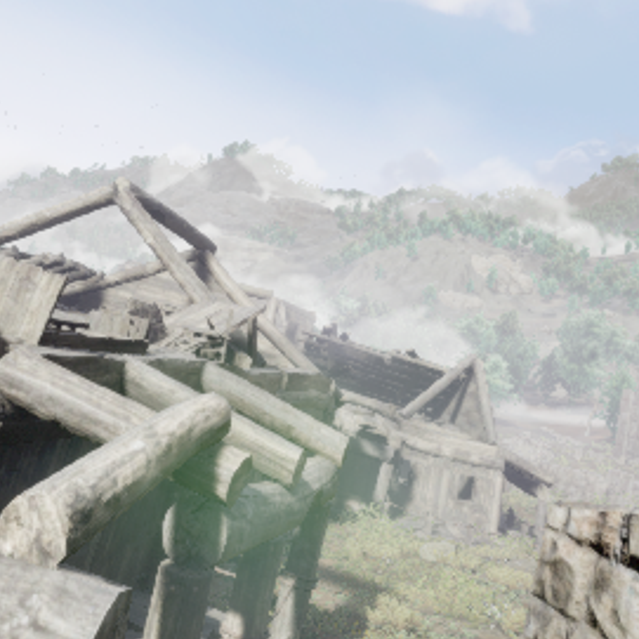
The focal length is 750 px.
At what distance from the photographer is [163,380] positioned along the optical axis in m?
9.17

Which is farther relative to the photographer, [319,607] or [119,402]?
[319,607]

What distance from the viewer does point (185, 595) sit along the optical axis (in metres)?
6.45

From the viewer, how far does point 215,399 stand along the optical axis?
6.77 meters

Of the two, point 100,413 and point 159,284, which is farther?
point 159,284

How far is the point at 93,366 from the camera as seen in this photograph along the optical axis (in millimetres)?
8500

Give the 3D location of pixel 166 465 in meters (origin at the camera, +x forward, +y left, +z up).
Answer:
(5.70, 1.05, -0.98)

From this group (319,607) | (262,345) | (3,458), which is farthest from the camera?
(262,345)

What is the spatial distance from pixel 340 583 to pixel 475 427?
58.4 ft

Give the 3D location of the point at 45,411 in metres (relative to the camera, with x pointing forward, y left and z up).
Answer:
(6.94, 2.30, -0.72)

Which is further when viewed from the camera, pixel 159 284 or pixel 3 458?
pixel 159 284

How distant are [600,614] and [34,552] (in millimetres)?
2953

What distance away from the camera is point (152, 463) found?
5459 mm

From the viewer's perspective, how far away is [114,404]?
271 inches

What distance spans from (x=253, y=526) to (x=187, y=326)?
613 cm

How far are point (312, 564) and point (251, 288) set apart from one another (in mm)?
21781

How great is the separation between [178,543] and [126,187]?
12.3 meters

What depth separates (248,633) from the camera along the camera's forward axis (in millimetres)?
8530

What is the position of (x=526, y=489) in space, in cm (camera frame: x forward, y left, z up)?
(3022, -824, -642)

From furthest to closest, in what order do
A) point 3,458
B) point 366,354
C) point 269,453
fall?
point 366,354
point 269,453
point 3,458

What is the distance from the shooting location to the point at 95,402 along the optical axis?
6.88 m

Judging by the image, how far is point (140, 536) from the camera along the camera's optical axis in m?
10.7

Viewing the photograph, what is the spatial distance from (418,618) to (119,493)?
9210mm
